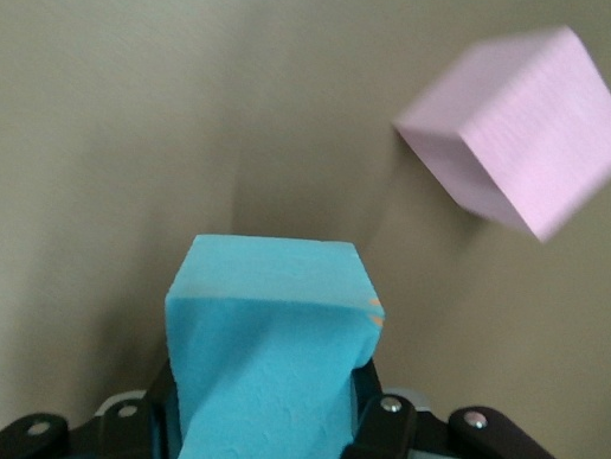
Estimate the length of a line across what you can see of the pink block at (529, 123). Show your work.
Real size ≈ 8.4 cm
Edge pixels: (453, 197), (593, 64)
Apparent size = √((593 - 453)² + (197 - 64)²) = 193 px
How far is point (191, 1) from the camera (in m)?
0.196
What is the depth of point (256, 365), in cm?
12.7
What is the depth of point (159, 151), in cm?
20.7
